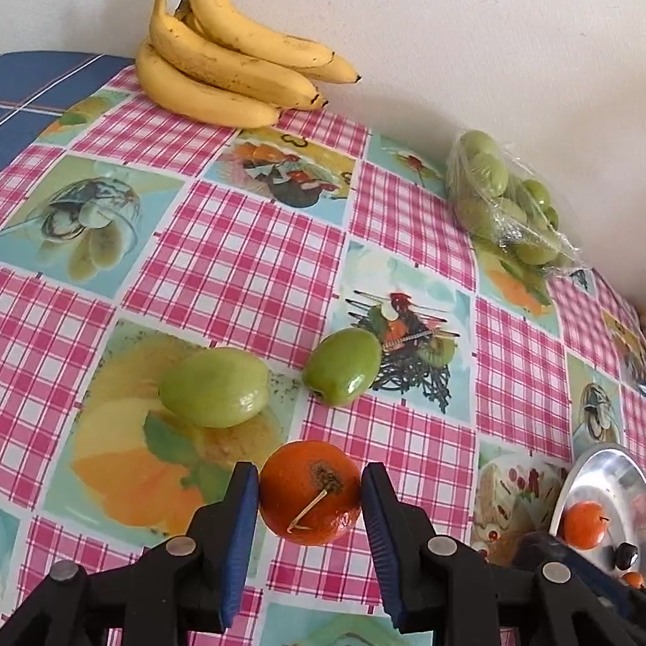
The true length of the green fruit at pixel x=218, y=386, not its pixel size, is 53mm.
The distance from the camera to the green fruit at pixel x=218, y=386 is 176mm.
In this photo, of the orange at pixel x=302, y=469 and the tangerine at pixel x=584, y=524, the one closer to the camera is the orange.
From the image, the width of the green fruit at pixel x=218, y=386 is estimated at 38mm.
